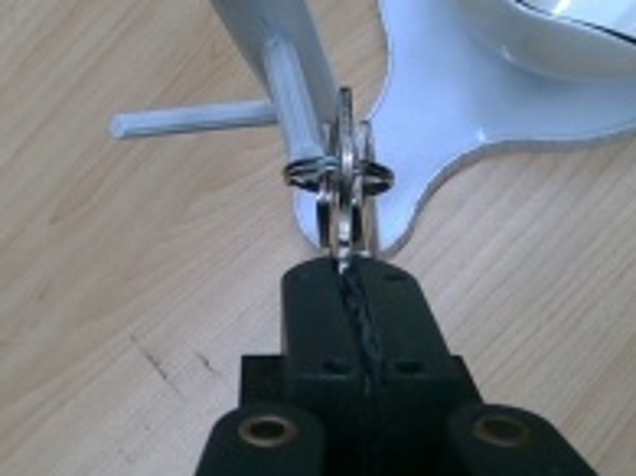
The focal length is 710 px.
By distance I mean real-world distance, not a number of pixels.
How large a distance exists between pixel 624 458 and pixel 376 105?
195mm

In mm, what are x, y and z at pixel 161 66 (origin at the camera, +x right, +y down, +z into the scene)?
(-86, -93, 386)

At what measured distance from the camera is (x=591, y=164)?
0.341 metres

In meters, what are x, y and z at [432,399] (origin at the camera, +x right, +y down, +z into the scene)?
(0.013, 0.019, 0.081)

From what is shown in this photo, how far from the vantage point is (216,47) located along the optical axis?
38.4 centimetres

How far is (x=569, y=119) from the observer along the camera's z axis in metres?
0.333

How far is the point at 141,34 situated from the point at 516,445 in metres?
0.365

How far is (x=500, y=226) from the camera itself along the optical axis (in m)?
0.341

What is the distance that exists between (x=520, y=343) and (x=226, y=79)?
0.200 meters

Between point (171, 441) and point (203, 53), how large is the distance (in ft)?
0.672

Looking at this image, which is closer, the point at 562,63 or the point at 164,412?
the point at 562,63

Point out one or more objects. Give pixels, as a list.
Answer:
- ring (337,180)

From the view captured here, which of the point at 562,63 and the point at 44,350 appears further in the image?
the point at 44,350

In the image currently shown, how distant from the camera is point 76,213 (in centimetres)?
37.6

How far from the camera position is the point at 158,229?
14.47 inches

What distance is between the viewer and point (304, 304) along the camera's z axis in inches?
3.78

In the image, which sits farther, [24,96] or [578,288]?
[24,96]

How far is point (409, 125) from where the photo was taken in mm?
344
